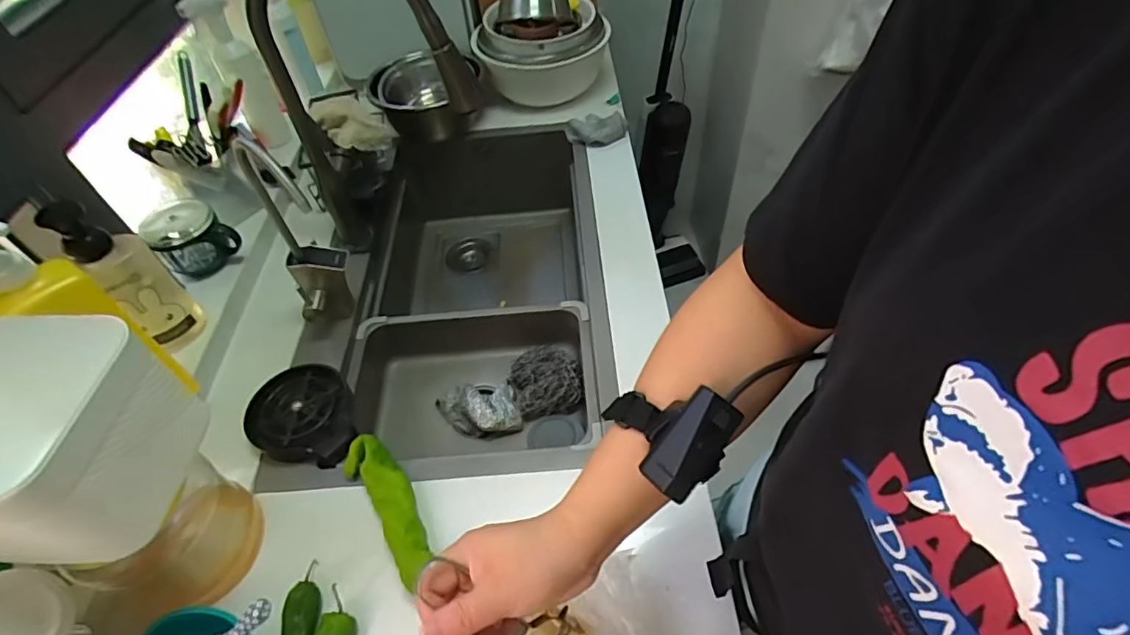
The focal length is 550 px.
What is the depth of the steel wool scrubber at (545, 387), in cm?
81.1
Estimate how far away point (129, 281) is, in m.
0.655
